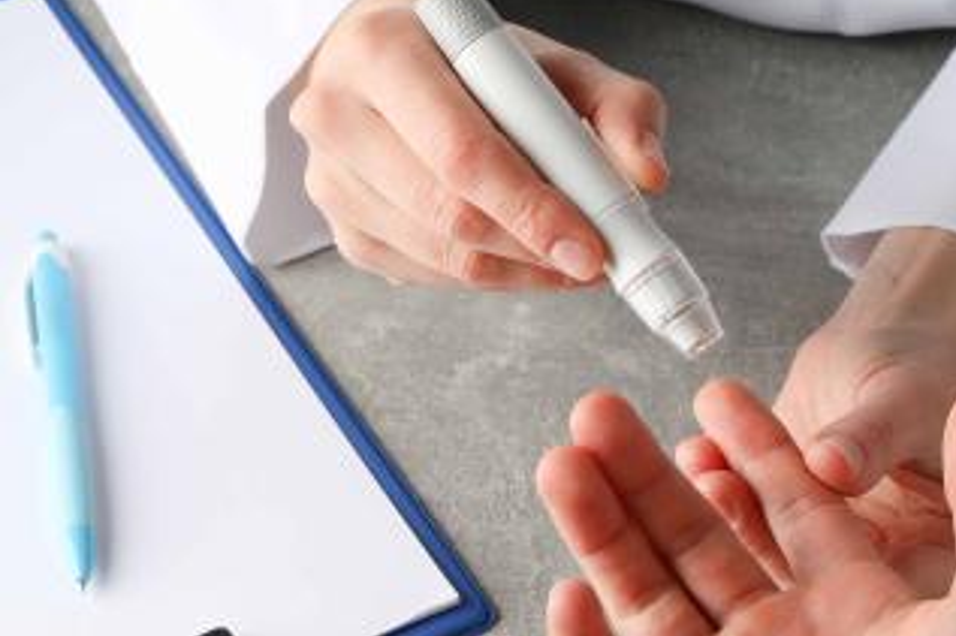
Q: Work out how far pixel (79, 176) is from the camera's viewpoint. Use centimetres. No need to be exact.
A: Approx. 110 centimetres
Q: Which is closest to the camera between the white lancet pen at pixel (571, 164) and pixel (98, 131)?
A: The white lancet pen at pixel (571, 164)
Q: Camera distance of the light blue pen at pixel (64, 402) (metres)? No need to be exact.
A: Approx. 1.01 metres
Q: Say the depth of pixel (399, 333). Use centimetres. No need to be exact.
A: Approx. 104 centimetres
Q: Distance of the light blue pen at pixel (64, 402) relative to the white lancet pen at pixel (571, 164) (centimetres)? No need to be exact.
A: Approx. 22 centimetres
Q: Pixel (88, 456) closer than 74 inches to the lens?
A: Yes
